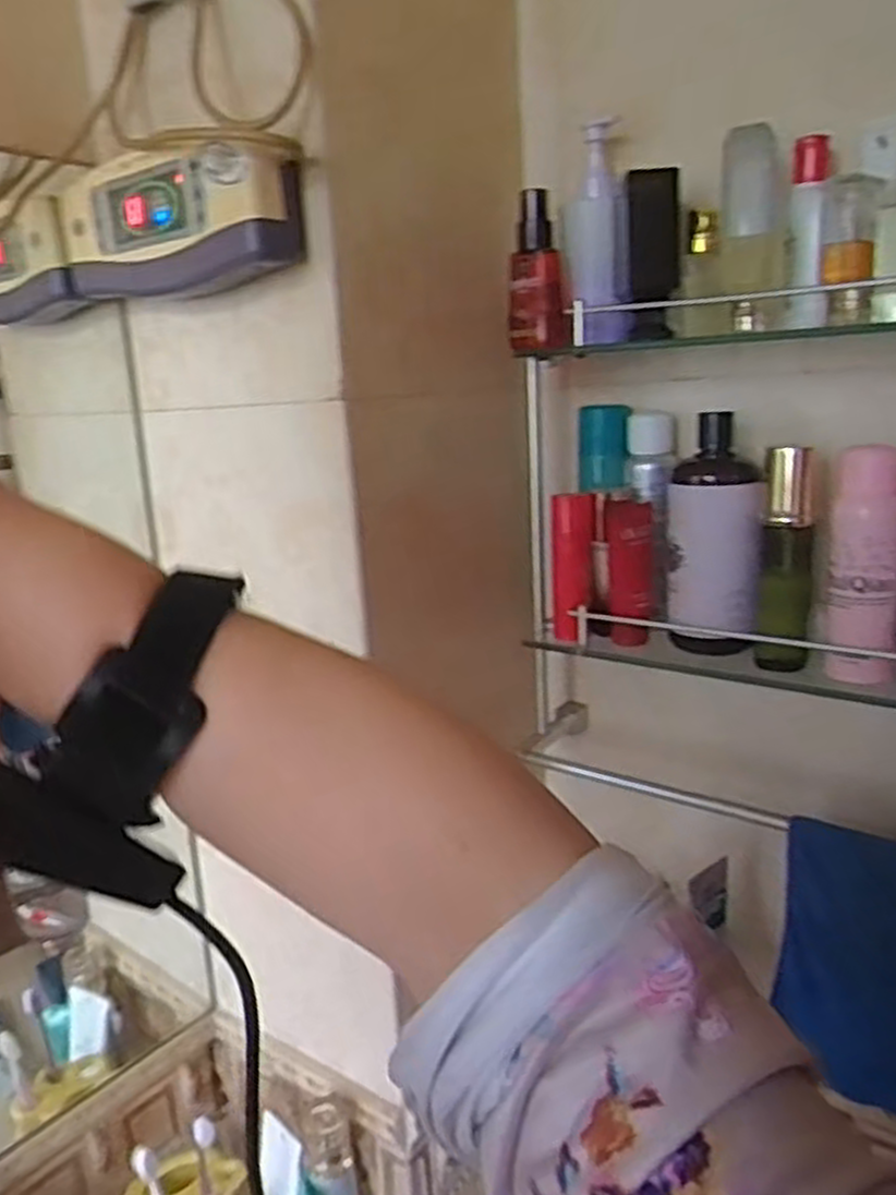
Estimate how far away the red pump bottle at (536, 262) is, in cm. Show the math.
Edges: (540, 187), (539, 357)
True size ≈ 12.9 cm
Apparent size = √((540 − 539)² + (357 − 187)²) = 170 px
Focal length ≈ 880 px
Depth = focal length × true size ÷ apparent size = 880 × 12.9 ÷ 170 = 66.8 cm
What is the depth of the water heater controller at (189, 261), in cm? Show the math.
Edges: (62, 236), (304, 211)
True size ≈ 17.7 cm
Apparent size = √((304 − 62)² + (236 − 211)²) = 243 px
Depth = focal length × true size ÷ apparent size = 880 × 17.7 ÷ 243 = 64.1 cm
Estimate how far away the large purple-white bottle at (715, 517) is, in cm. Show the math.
Edges: (715, 411), (715, 655)
True size ≈ 18.1 cm
Apparent size = 655 − 411 = 244 px
Depth = focal length × true size ÷ apparent size = 880 × 18.1 ÷ 244 = 65.3 cm
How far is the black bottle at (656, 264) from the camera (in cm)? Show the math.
Edges: (651, 168), (657, 340)
True size ≈ 12.3 cm
Apparent size = √((657 − 651)² + (340 − 168)²) = 172 px
Depth = focal length × true size ÷ apparent size = 880 × 12.3 ÷ 172 = 62.9 cm
